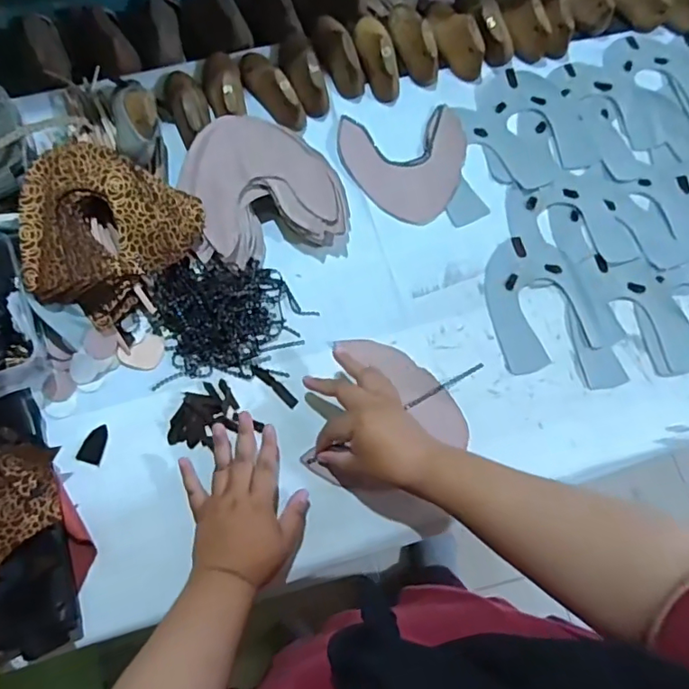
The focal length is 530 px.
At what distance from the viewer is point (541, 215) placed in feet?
2.345

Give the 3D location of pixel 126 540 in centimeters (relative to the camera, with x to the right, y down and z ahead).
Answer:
(-22.9, 20.6, 54.1)

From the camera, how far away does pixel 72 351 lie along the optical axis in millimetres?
578

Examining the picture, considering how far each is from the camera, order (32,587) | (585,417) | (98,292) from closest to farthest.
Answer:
(32,587), (98,292), (585,417)

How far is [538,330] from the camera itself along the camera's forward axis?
0.663 metres

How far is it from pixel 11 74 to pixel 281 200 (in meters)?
0.593

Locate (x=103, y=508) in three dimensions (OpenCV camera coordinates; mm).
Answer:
(-257, 174, 546)

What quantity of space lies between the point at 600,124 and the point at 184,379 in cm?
66.0

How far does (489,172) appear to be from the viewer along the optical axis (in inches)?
28.60

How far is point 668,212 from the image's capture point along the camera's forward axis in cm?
73.1

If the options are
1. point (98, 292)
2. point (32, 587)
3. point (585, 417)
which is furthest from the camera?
point (585, 417)

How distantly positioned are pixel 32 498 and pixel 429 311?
48.1 cm

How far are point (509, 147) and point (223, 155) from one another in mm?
388

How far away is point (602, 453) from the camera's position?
0.625 meters

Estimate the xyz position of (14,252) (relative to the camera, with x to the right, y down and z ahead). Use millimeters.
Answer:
(-361, -101, 553)

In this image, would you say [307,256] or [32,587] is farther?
[307,256]

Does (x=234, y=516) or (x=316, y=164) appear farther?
(x=316, y=164)

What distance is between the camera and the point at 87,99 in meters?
0.690

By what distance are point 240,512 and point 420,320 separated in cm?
30.8

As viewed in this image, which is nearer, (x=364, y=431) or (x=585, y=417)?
(x=364, y=431)

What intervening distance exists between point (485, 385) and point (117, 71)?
0.706 meters

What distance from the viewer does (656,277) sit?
2.293 feet

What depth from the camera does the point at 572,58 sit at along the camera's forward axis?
80.2cm
